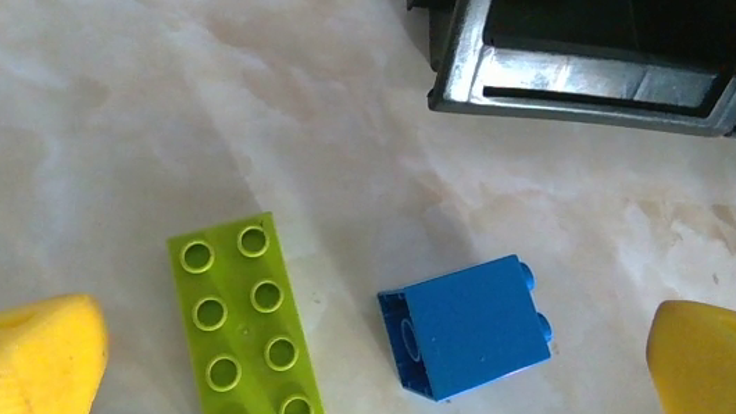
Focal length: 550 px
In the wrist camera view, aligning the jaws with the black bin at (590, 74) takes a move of 7.3 cm to the right and 0.6 cm up.
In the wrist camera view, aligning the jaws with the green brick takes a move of 3.6 cm to the left and 4.6 cm down.
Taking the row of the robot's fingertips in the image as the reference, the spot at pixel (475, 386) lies below it.
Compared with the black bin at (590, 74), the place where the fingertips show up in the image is lower.
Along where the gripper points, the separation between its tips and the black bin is 10.7 cm.
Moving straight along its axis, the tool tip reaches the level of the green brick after 4.2 cm.
